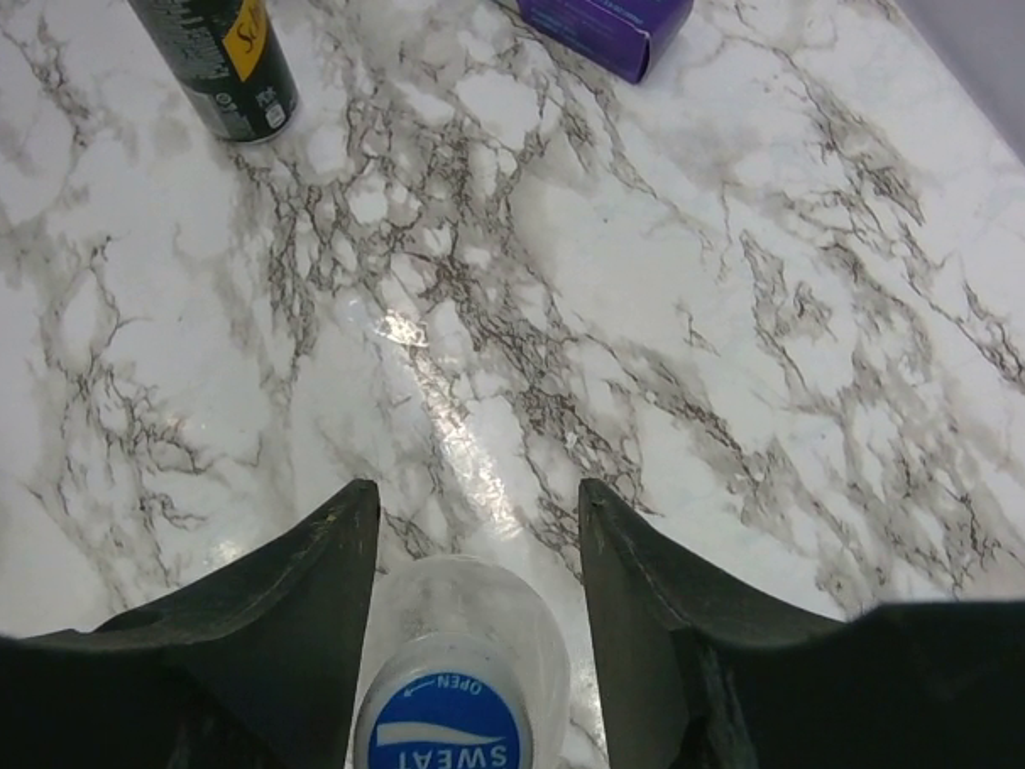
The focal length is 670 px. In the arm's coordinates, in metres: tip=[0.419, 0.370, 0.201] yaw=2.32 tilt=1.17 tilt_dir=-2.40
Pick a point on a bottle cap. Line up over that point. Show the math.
Bottle cap: at (443, 734)
Spot straight below the gripper: (483, 558)
Offset right in the image ≈ -0.004 m
Offset up in the image ≈ -0.044 m
Image right, in the arm's axes = (cos(yaw), sin(yaw)) = (cos(2.32), sin(2.32)) = (-0.681, 0.732)
Image up, in the arm's axes = (-sin(yaw), cos(yaw)) = (-0.732, -0.681)
Move = offset right * image right + offset up * image up = -0.004 * (-0.681, 0.732) + (-0.044) * (-0.732, -0.681) = (0.035, 0.027) m
New position = tip + move = (0.419, 0.370) + (0.035, 0.027) = (0.454, 0.397) m
Distance to move = sqrt(0.035^2 + 0.027^2) = 0.044 m
Lined up already (within 0.02 m)? 0.044 >= 0.02, so no
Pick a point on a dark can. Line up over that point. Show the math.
Dark can: at (219, 46)
Spot straight below the gripper: (483, 558)
Offset right in the image ≈ -0.122 m
Offset up in the image ≈ 0.230 m
Image right, in the arm's axes = (cos(yaw), sin(yaw)) = (cos(2.32), sin(2.32)) = (-0.681, 0.732)
Image up, in the arm's axes = (-sin(yaw), cos(yaw)) = (-0.732, -0.681)
Move = offset right * image right + offset up * image up = -0.122 * (-0.681, 0.732) + 0.230 * (-0.732, -0.681) = (-0.085, -0.246) m
New position = tip + move = (0.419, 0.370) + (-0.085, -0.246) = (0.334, 0.124) m
Distance to move = sqrt((-0.085)^2 + (-0.246)^2) = 0.260 m
Lined up already (within 0.02 m)? 0.260 >= 0.02, so no
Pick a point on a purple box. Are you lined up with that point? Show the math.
Purple box: at (621, 34)
Spot straight below the gripper: (483, 558)
Offset right in the image ≈ 0.078 m
Offset up in the image ≈ 0.279 m
Image right, in the arm's axes = (cos(yaw), sin(yaw)) = (cos(2.32), sin(2.32)) = (-0.681, 0.732)
Image up, in the arm's axes = (-sin(yaw), cos(yaw)) = (-0.732, -0.681)
Move = offset right * image right + offset up * image up = 0.078 * (-0.681, 0.732) + 0.279 * (-0.732, -0.681) = (-0.257, -0.133) m
New position = tip + move = (0.419, 0.370) + (-0.257, -0.133) = (0.162, 0.237) m
Distance to move = sqrt((-0.257)^2 + (-0.133)^2) = 0.289 m
Lined up (within 0.02 m)? 0.289 >= 0.02, so no
